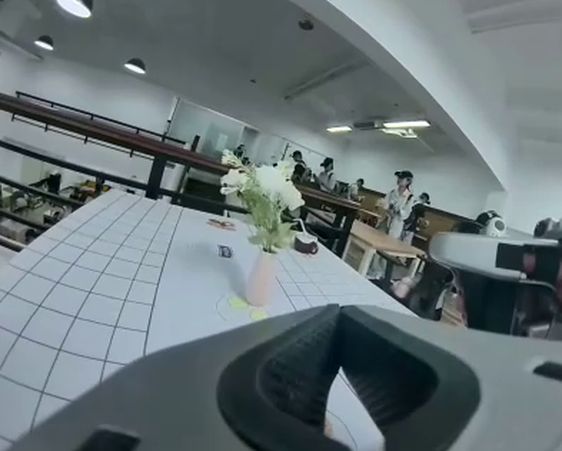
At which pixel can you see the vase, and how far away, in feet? 260,278, 1.5 ft
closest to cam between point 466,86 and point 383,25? The closer one is point 383,25.
